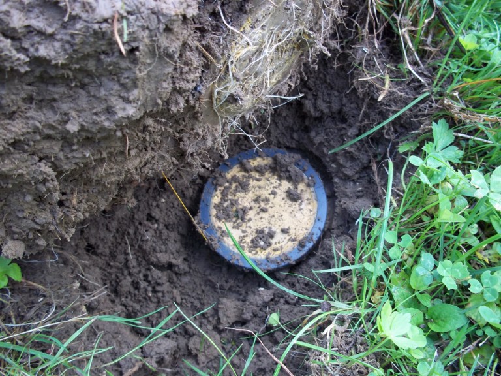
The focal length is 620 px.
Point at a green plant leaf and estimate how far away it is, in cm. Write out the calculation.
Location: (399, 328)
Edges: (380, 313), (423, 346)
Apparent size = √((423 − 380)² + (346 − 313)²) = 54 px
Actual size ≈ 3.7 cm
Distance from the camera = focal length × actual size / apparent size = 620 × 3.7 / 54 = 42.5 cm
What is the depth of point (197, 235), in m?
0.558
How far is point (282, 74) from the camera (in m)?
0.517
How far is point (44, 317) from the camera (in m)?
0.466
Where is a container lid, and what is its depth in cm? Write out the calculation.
Location: (264, 207)
Edges: (200, 220), (325, 197)
Apparent size = √((325 − 200)² + (220 − 197)²) = 127 px
Actual size ≈ 11.4 cm
Distance from the camera = focal length × actual size / apparent size = 620 × 11.4 / 127 = 55.7 cm
